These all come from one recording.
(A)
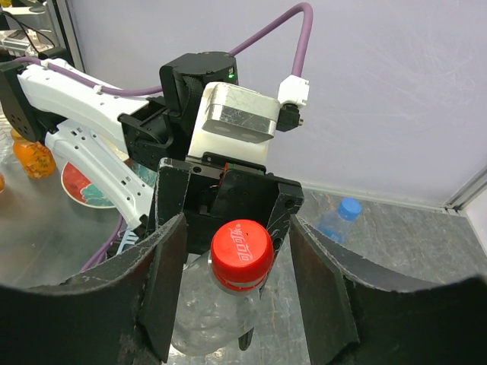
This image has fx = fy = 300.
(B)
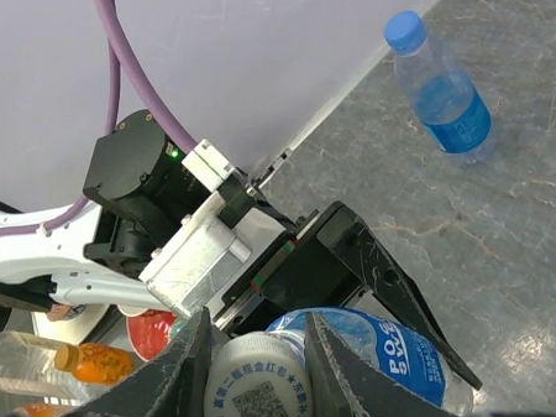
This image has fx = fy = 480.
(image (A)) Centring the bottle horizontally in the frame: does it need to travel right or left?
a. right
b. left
b
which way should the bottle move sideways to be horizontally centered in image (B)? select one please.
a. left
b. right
a
